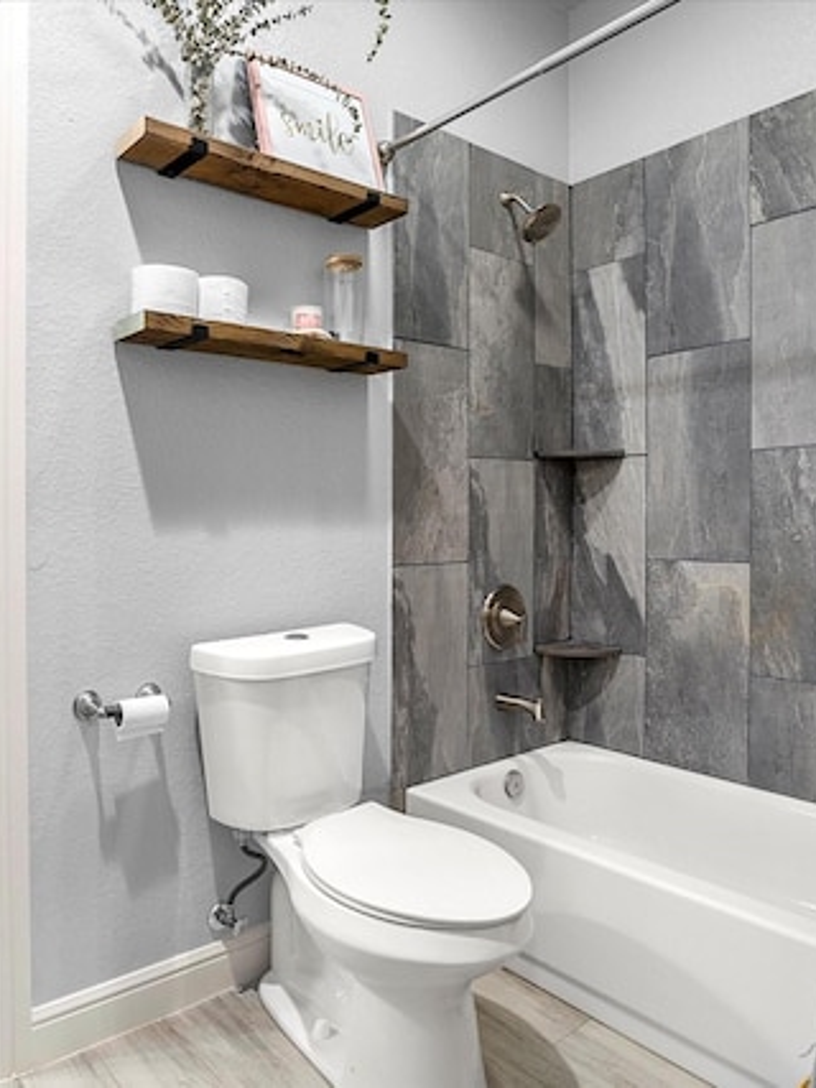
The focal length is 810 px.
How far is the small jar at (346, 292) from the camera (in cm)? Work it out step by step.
Edge pixels: (343, 253), (343, 341)
Actual span ≈ 22.3 cm
Span in the image = 341 - 253 = 88 px
Distance from the camera = focal length * actual span / span in the image = 810 * 22.3 / 88 = 205.3 cm
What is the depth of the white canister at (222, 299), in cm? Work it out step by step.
Edge pixels: (198, 299), (248, 299)
Actual span ≈ 11.0 cm
Span in the image = 248 - 198 = 50 px
Distance from the camera = focal length * actual span / span in the image = 810 * 11.0 / 50 = 178.2 cm
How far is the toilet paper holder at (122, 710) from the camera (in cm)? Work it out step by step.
Edge pixels: (73, 712), (170, 703)
Actual span ≈ 20.3 cm
Span in the image = sqrt((170 - 73)^2 + (712 - 703)^2) = 97 px
Distance from the camera = focal length * actual span / span in the image = 810 * 20.3 / 97 = 169.5 cm
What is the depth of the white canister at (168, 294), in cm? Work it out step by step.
Edge pixels: (130, 290), (199, 290)
Actual span ≈ 14.2 cm
Span in the image = 199 - 130 = 69 px
Distance from the camera = focal length * actual span / span in the image = 810 * 14.2 / 69 = 166.7 cm
